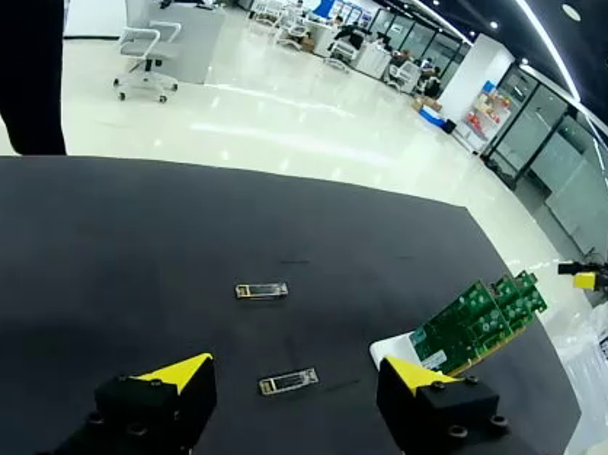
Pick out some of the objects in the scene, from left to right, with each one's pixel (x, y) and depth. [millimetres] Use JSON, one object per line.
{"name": "white desk", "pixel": [198, 38], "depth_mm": 2175}
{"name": "white office chair", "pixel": [293, 28], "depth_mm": 4679}
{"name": "white desk", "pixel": [323, 35], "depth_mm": 4703}
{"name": "white office chair", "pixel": [342, 53], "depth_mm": 4929}
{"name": "white desk", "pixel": [373, 60], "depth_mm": 5040}
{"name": "white plastic holder", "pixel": [399, 346], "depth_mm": 357}
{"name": "white office chair", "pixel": [405, 77], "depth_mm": 5295}
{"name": "green circuit board", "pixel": [483, 319], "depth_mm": 255}

